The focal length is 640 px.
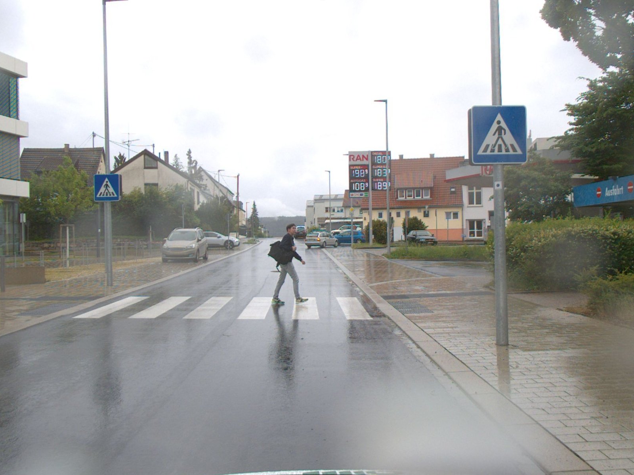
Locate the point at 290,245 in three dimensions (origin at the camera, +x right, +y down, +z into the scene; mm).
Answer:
(-592, 162, 14115)

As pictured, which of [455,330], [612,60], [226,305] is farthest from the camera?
[226,305]

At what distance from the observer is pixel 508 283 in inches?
619

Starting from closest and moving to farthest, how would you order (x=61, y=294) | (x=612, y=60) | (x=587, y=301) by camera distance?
(x=612, y=60), (x=587, y=301), (x=61, y=294)

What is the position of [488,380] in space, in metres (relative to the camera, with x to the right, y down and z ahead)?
(1.77, 1.41, 6.62)

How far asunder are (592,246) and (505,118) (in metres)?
8.03

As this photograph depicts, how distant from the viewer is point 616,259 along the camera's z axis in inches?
603

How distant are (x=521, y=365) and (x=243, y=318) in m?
5.50

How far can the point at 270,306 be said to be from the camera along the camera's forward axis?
13652 mm

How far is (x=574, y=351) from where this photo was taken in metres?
7.92

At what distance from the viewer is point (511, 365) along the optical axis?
313 inches

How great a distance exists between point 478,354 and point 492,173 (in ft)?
121

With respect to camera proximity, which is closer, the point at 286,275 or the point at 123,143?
the point at 286,275

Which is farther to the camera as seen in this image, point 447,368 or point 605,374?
point 447,368

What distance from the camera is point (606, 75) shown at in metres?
8.16

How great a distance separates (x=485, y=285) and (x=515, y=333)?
1.38m

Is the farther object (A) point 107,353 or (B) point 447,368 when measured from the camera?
(A) point 107,353

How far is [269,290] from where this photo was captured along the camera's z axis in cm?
1708

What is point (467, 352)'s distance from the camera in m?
8.18

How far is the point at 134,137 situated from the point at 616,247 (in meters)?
13.2

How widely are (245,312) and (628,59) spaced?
25.8 ft

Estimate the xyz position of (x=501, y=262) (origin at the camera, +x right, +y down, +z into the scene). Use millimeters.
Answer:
(4832, 626, 16734)

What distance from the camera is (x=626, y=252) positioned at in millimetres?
15260
